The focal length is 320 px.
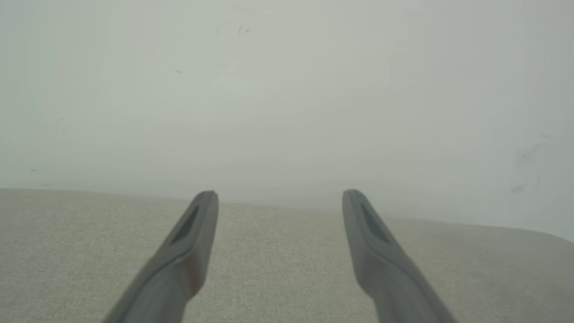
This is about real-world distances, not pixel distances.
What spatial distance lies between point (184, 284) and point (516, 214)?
3.325 feet

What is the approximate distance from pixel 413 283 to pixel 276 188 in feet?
2.101

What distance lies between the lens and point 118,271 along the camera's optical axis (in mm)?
303

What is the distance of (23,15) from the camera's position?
52.8 centimetres

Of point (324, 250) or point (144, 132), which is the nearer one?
point (324, 250)

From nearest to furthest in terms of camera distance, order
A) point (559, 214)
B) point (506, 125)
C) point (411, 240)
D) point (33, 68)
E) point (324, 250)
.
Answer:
point (324, 250)
point (411, 240)
point (33, 68)
point (506, 125)
point (559, 214)

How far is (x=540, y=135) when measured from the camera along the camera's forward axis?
0.756 m

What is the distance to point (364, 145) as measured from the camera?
2.292ft

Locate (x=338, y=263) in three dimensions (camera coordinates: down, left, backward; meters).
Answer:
(0.122, -0.063, -0.372)

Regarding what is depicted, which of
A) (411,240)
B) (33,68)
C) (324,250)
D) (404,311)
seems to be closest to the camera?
(404,311)

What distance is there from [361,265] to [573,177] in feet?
3.488

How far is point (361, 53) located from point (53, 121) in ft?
1.985

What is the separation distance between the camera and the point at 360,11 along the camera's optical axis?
23.61 inches

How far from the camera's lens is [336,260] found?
0.378m

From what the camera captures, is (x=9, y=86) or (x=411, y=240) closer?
(x=411, y=240)

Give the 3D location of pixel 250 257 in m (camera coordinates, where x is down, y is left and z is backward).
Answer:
(0.109, 0.041, -0.358)

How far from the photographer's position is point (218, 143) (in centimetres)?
65.2

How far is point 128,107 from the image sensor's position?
0.606m

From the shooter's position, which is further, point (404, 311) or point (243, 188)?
point (243, 188)

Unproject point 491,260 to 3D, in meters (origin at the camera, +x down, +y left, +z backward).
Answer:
(0.144, -0.300, -0.445)

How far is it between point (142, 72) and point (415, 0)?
0.530 meters

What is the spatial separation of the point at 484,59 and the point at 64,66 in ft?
2.701

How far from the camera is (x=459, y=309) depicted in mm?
328
